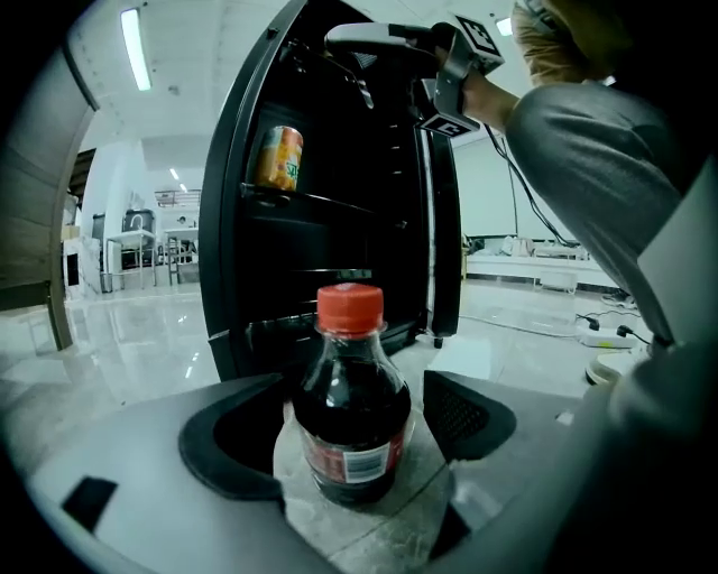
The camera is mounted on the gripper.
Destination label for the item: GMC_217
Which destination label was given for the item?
The destination label is GMC_217.

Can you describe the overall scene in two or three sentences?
A wide-angle view shows an open black fridge-like cabinet standing on a shiny pale floor, with an orange and yellow can on one of its shelves. In front of it, a bottle of dark drink with a red cap sits between the jaws of the gripper. A person in grey trousers is crouching on the right, with another handheld device near the top of the cabinet.

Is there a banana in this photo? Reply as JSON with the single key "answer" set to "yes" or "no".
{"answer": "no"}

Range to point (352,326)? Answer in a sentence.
It's about 3.4in away.

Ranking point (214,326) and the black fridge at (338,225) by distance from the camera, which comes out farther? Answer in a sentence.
The black fridge at (338,225) is the farther one.

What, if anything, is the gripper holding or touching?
A bottle of dark drink with a red cap is between the gripper's jaws.

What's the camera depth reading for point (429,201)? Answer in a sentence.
It's about 12.7in away.

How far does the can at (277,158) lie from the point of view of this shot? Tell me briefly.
Around 7.4in.

